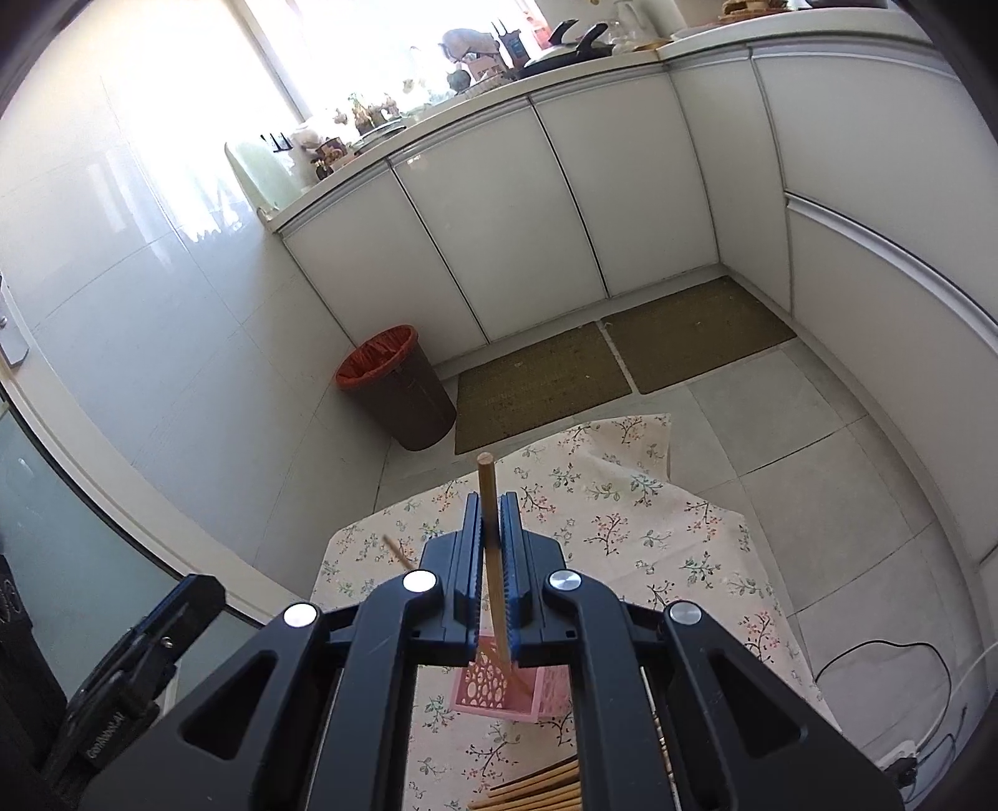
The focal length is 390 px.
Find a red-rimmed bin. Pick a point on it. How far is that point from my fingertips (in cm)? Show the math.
Where the fingertips would meet: at (496, 519), depth ≈ 12.9 cm
Red-rimmed bin: at (390, 375), depth ≈ 94.8 cm
Forward = object depth - fingertip depth = 94.8 - 12.9 = 81.9 cm
Right of the fingertips ≈ -26.1 cm
Down from the fingertips ≈ -13.0 cm
Distance = √(forward² + right² + down²) = √(81.9² + (-26.1)² + (-13.0)²) = 86.9 cm
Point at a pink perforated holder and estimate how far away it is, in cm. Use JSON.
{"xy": [483, 691], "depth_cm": 26.9}
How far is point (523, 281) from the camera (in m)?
1.086
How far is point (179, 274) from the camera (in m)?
0.577
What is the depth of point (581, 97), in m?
0.720
